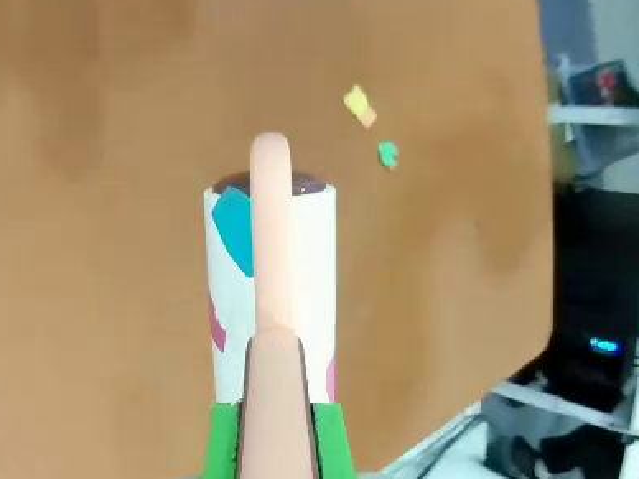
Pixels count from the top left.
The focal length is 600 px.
<question>Depth comparison between the scraps located at [358, 104] and the point at [606, 79]: which is farther?</question>
<answer>The point at [606, 79], it's more distant.</answer>
<question>I want to know how far the point at [302, 109] is from the camera. In centimetres, please.</question>
<answer>Around 53 cm.</answer>
<question>From where this photo was taken, how far away is the point at [124, 254], in centimetres?</question>
<answer>43 cm.</answer>
<question>Depth of the point at [111, 135] from the viewer, in centimetres?</question>
<answer>Looks like 41 cm.</answer>
<question>what is distance of the point at [488, 354] to the camera
In centimetres, please.</question>
<answer>Depth: 80 cm.</answer>
<question>How far back from the lens is the point at [422, 196], in centimetres?</question>
<answer>It's roughly 66 cm from the lens.</answer>
<question>How far into the scene is the point at [188, 252], counting from the camera, in centimetres?</question>
<answer>Depth: 46 cm.</answer>
<question>Say how far the point at [606, 79] is from the scraps located at [358, 104]. In centimetres, please.</question>
<answer>It's about 170 cm.</answer>
